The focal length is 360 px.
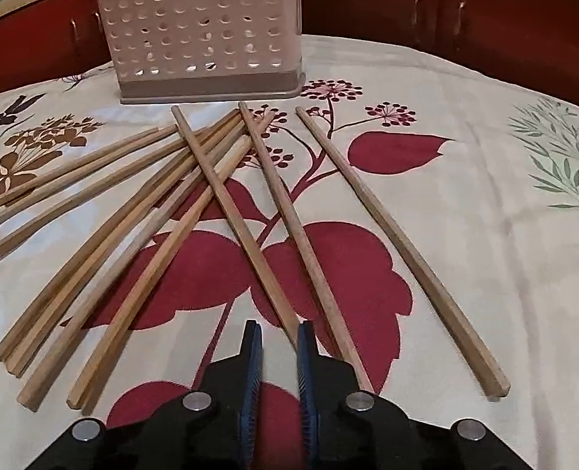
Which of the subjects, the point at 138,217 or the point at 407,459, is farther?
the point at 138,217

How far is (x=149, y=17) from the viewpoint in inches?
9.92

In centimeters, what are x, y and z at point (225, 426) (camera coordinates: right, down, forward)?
(-1.4, 4.3, 7.3)

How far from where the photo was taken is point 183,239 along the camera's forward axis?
0.583 ft

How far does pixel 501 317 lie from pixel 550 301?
0.04 meters

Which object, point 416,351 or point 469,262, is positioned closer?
point 416,351

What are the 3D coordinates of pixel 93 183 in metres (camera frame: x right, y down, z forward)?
(-0.132, -0.036, 0.215)

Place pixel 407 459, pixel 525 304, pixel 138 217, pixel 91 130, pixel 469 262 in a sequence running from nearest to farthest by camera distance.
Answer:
pixel 407 459
pixel 525 304
pixel 469 262
pixel 138 217
pixel 91 130

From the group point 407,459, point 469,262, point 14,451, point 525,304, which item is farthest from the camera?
point 469,262

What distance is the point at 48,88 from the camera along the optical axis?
1.347 ft

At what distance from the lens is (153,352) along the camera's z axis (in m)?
0.14

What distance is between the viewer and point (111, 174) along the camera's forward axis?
0.22 m

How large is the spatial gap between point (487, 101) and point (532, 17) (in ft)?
1.03

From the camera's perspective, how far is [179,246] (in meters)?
0.17

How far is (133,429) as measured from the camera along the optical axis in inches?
2.72

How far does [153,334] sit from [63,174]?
0.577 feet

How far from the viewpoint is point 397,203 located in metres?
0.20

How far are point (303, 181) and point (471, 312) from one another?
12.0 cm

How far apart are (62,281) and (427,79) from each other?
14.68 inches

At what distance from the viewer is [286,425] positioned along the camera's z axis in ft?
0.38

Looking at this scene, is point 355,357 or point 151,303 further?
point 151,303

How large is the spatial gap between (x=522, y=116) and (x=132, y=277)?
360 mm

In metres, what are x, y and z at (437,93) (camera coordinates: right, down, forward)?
(0.145, -0.139, 0.311)
